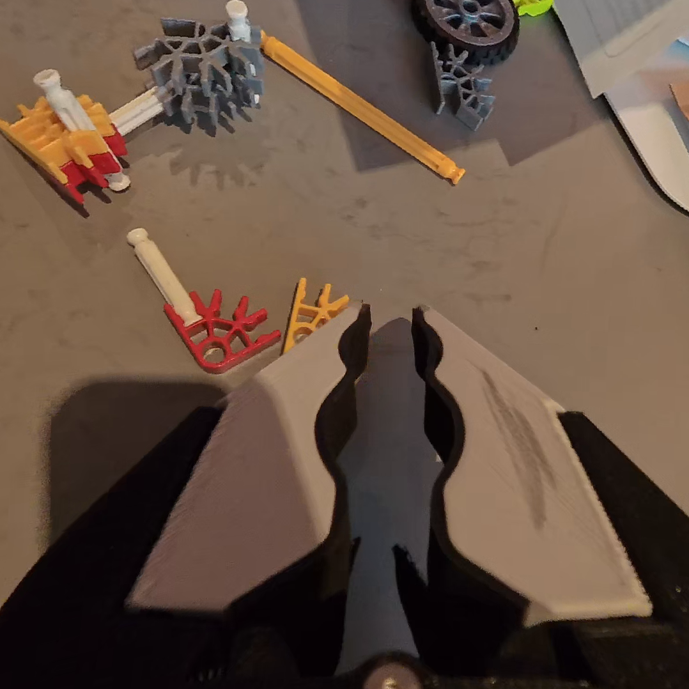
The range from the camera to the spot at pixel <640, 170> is 20.4 centimeters.
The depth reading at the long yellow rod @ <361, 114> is 18.6 centimeters.
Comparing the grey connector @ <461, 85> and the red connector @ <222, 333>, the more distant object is the grey connector.
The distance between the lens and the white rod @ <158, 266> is 15.5 centimeters.
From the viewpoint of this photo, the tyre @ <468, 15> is 20.7 centimeters away.
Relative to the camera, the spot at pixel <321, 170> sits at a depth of 18.1 centimeters.
